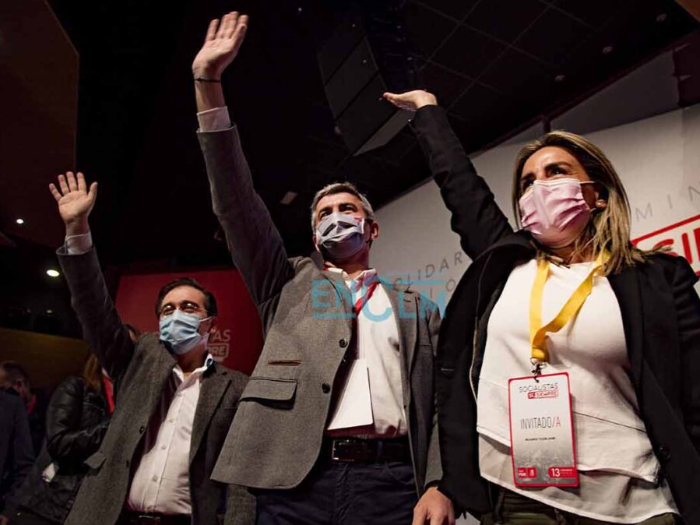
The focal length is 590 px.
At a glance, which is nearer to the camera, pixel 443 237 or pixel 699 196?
pixel 699 196

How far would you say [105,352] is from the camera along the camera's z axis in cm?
239

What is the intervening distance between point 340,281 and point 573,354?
0.83 metres

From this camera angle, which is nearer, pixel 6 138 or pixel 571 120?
pixel 571 120

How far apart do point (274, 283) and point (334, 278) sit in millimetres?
195

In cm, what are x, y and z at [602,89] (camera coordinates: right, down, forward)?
(187, -129, 431)

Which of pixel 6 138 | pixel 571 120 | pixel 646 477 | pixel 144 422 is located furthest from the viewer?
pixel 6 138

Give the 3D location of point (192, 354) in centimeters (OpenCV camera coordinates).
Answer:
(-64, 38, 244)

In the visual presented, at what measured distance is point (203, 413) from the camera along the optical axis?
2.19 metres

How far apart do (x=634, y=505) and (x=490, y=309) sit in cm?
53

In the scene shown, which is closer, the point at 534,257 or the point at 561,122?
the point at 534,257

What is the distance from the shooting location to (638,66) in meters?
4.11

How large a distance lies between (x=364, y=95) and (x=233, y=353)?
359 cm

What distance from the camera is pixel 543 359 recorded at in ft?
4.14

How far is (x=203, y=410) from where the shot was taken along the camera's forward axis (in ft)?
7.22

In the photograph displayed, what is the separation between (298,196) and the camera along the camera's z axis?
6.38 meters

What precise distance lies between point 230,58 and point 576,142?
111cm

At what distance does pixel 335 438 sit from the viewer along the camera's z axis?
157 cm

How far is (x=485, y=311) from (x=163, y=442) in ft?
4.32

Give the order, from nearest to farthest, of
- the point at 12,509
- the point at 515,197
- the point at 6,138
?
the point at 515,197
the point at 12,509
the point at 6,138

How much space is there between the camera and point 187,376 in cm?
239

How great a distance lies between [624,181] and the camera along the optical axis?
383 cm

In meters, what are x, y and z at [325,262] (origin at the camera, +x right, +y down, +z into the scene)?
(-0.08, 0.00, 2.05)
